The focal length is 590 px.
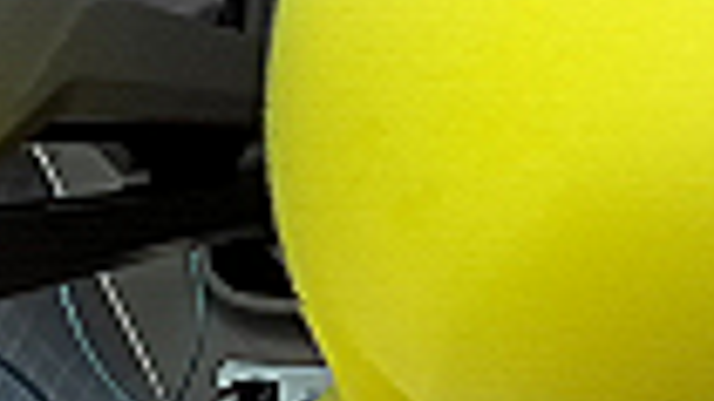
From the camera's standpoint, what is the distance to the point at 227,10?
0.468 metres

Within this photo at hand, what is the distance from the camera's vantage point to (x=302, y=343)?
0.445 metres

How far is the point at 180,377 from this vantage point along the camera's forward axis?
489 millimetres

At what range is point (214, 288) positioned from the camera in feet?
1.440

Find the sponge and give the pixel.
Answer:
(629, 152)

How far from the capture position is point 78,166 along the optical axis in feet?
1.670

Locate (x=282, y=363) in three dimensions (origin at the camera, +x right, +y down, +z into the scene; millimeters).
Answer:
(-55, 122, 451)

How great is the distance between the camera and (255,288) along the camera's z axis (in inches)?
17.25

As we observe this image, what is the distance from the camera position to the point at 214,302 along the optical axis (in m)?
0.473

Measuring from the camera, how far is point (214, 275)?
438mm
